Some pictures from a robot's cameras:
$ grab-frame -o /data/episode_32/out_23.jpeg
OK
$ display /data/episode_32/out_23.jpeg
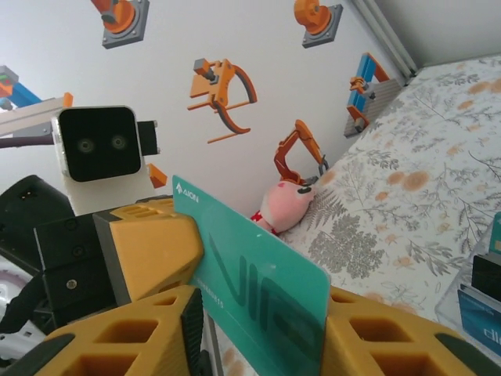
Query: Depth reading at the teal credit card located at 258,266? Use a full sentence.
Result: The depth of the teal credit card located at 258,266 is 9.0 cm.
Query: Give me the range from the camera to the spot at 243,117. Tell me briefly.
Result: The scene depth at the spot at 243,117 is 70.0 cm.
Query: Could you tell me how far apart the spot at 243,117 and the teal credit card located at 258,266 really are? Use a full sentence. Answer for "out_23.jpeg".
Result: The 3D distance between the spot at 243,117 and the teal credit card located at 258,266 comes to 63.6 cm.
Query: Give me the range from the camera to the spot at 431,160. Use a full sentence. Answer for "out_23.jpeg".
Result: The distance from the camera to the spot at 431,160 is 47.4 cm.
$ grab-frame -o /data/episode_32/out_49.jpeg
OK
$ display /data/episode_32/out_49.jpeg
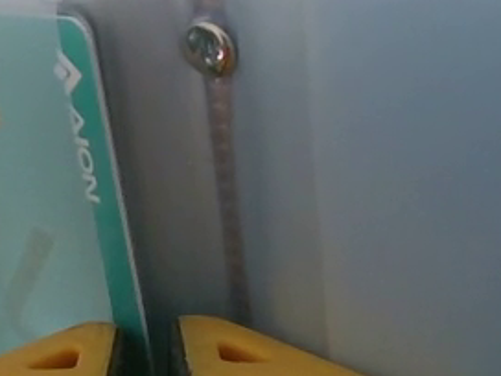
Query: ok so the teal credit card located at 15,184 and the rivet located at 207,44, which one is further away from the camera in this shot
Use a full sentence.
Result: Ranking the teal credit card located at 15,184 and the rivet located at 207,44 by depth, the farther comes out as the teal credit card.
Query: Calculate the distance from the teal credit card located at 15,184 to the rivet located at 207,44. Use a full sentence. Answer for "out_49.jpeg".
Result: The Euclidean distance from the teal credit card located at 15,184 to the rivet located at 207,44 measures 3.8 cm.
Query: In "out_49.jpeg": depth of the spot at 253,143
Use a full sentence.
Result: The distance between the lens and the spot at 253,143 is 7.9 cm.
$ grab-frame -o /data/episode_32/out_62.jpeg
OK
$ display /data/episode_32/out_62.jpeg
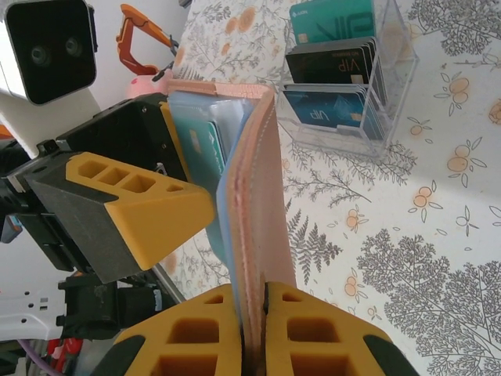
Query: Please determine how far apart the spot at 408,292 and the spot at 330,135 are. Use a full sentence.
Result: The distance of the spot at 408,292 from the spot at 330,135 is about 15.8 cm.
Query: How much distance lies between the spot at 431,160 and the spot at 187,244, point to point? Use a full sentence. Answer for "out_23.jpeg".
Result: The vector from the spot at 431,160 to the spot at 187,244 has a length of 47.2 cm.
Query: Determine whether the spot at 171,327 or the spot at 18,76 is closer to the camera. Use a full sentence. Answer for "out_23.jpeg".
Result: Of the spot at 171,327 and the spot at 18,76, the one in front from the camera's view is the spot at 171,327.
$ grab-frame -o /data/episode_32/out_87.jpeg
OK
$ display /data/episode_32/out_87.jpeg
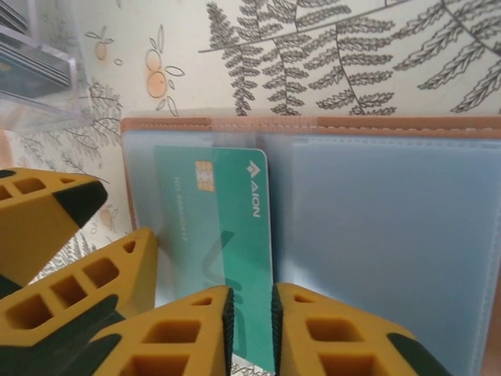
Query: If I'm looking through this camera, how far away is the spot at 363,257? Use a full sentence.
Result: In camera coordinates, the spot at 363,257 has a depth of 9.0 cm.
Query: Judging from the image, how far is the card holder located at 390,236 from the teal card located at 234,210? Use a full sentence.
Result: The direct distance between the card holder located at 390,236 and the teal card located at 234,210 works out to 4.9 cm.
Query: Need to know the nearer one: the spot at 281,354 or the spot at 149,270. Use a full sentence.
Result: Between the spot at 149,270 and the spot at 281,354, the nearer to the camera turns out to be the spot at 281,354.
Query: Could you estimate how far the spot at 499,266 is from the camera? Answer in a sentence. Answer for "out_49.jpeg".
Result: The camera's distance to the spot at 499,266 comes out to 6.7 cm.
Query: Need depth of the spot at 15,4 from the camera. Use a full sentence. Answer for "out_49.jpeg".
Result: Measured from the camera, the spot at 15,4 is 8.2 cm away.
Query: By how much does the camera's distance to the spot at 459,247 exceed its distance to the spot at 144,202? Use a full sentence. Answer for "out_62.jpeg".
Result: Depth-wise, the spot at 459,247 exceeds the spot at 144,202 by 9.8 cm.
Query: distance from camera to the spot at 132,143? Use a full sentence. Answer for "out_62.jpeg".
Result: The camera sees the spot at 132,143 at a depth of 18.4 cm.
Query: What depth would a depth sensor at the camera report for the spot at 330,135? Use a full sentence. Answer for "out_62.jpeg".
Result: The camera sees the spot at 330,135 at a depth of 31.0 cm.
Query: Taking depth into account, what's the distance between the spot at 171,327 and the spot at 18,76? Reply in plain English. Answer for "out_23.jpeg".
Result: Straight-line distance, the spot at 171,327 to the spot at 18,76: 70.2 cm.
